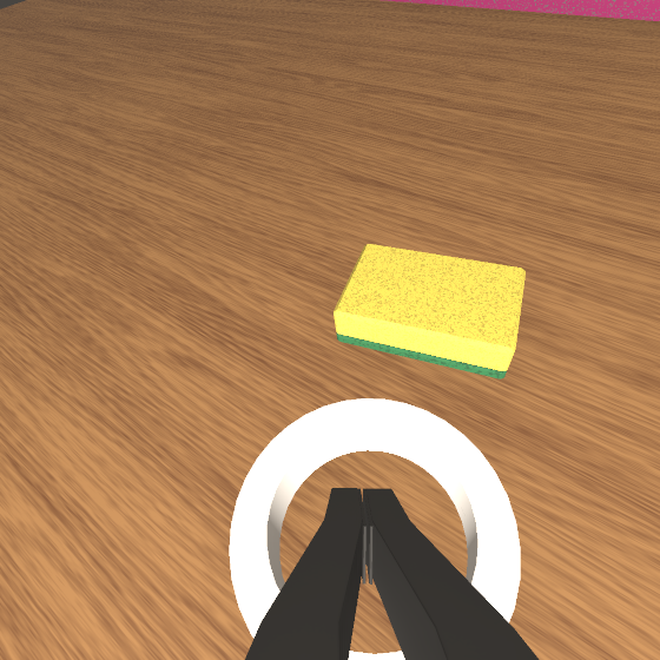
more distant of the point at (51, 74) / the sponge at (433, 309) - the point at (51, 74)
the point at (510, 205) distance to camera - 29.9 centimetres
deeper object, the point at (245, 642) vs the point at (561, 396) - the point at (561, 396)
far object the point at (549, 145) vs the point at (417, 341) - the point at (549, 145)
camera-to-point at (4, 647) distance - 16.4 centimetres
